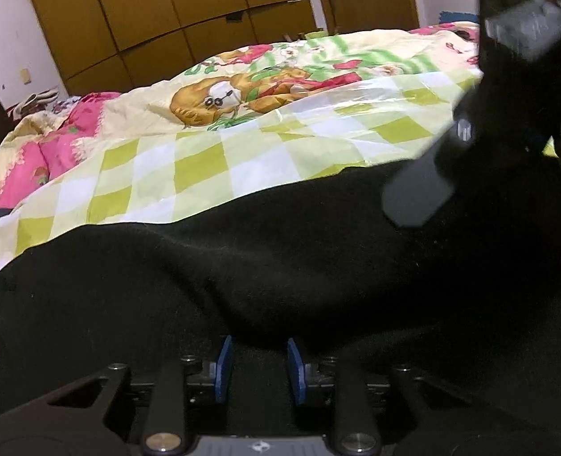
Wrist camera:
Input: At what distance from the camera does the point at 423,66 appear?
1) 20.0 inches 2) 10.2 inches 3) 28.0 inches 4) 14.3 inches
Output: 1
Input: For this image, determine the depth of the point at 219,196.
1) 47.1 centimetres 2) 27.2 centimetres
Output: 2
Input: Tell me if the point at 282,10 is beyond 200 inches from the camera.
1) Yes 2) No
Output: 2
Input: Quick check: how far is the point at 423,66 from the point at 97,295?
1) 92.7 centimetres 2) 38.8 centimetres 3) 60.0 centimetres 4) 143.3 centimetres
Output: 3
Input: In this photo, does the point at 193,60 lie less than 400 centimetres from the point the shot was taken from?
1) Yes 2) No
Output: 1
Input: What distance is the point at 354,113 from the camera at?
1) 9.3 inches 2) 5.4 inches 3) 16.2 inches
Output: 3
